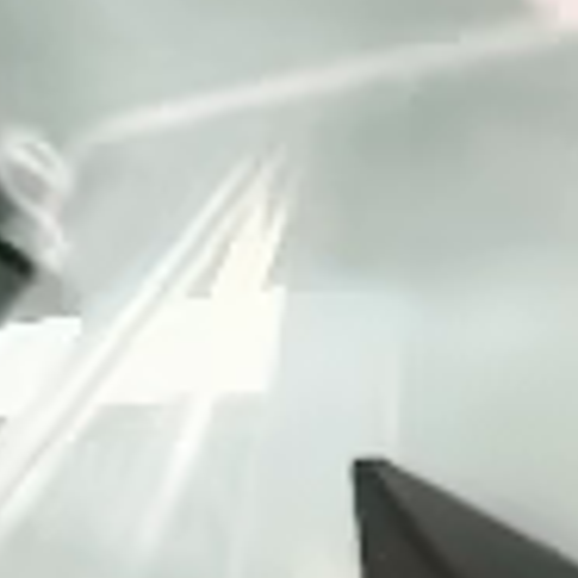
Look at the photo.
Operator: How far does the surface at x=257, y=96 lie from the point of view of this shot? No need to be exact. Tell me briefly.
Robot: 190 mm from the camera.
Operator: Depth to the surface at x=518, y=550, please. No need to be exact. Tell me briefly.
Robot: Its depth is about 168 mm.
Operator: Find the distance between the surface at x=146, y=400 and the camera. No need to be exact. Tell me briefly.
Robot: The depth is 237 mm.
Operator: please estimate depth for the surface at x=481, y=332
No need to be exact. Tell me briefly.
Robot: 202 mm, roughly.
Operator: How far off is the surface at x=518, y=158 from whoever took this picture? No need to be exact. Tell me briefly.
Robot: I'd estimate 183 mm.
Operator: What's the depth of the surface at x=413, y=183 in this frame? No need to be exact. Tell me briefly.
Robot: 191 mm, roughly.
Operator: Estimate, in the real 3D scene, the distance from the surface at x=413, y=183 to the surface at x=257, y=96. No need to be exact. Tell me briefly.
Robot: Close to 23 mm.
